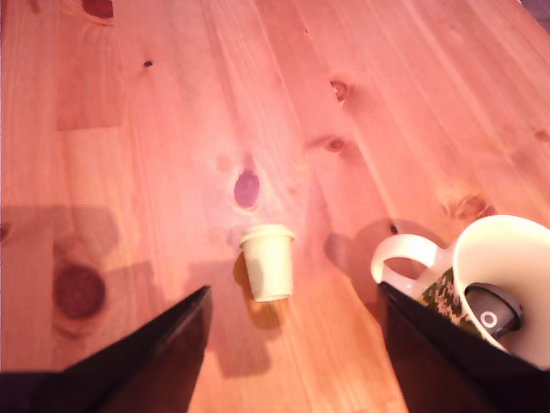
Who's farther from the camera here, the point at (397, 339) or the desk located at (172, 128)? The desk located at (172, 128).
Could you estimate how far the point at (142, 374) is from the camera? 3.2 in.
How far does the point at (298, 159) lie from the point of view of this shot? 12.3 in.
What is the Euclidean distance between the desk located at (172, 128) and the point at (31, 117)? 4.0 in.
